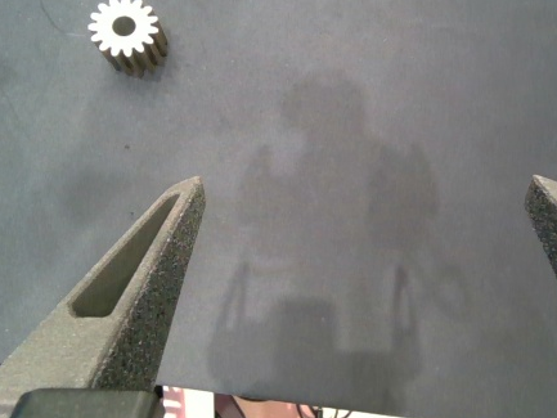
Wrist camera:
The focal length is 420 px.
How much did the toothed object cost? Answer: The photo can't show what it cost.
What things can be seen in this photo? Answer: A gear, two gripper fingers, a grey surface and shadows
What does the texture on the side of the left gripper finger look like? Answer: It looks rough and speckled, with a grainy surface.
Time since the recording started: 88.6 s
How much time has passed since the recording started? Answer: 88.6 s
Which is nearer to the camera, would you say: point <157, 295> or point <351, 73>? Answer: point <157, 295>
